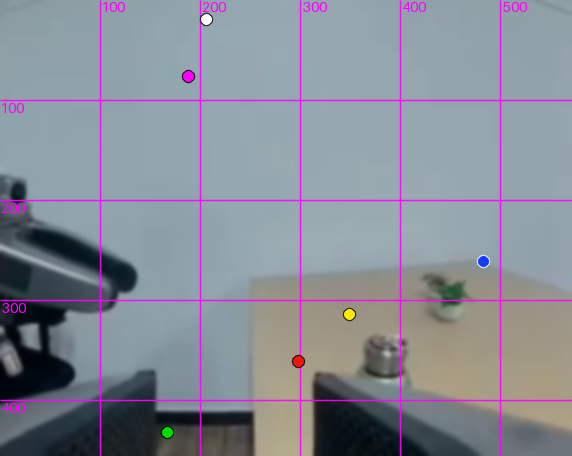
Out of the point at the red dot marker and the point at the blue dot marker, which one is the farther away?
It would be the point at the blue dot marker.

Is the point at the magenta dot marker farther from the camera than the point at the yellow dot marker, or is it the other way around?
The point at the magenta dot marker is farther.

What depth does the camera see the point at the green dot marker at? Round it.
Its depth is about 125 cm.

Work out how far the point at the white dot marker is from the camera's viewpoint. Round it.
Roughly 114 cm.

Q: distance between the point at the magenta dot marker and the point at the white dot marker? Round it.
28 cm

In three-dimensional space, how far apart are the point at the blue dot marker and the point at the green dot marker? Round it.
Close to 171 cm.

